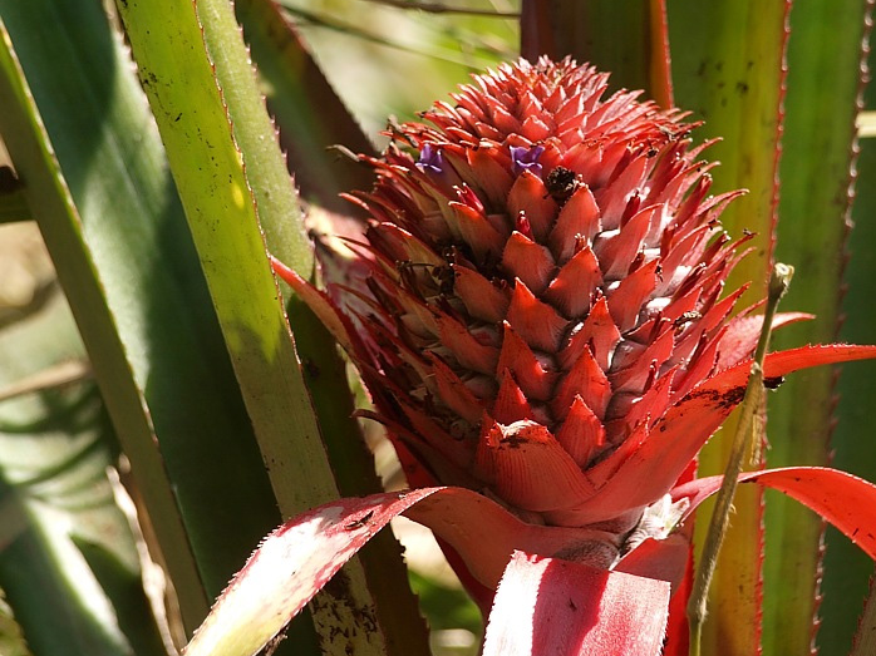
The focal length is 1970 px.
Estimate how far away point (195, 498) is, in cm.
55.4
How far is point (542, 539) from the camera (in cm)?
49.3
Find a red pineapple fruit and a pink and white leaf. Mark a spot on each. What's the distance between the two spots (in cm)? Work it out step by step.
Red pineapple fruit: at (551, 304), depth: about 48.7 cm
Pink and white leaf: at (264, 622), depth: about 42.6 cm
Difference in the image plane: about 9.3 cm
Depth difference = 48.7 - 42.6 = 6.1 cm
Total distance = sqrt(difference in the image plane^2 + depth difference^2) = sqrt(9.3^2 + 6.1^2) = 11.1 cm
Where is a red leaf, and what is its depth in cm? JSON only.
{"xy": [837, 501], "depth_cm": 51.8}
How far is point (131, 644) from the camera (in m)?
0.620
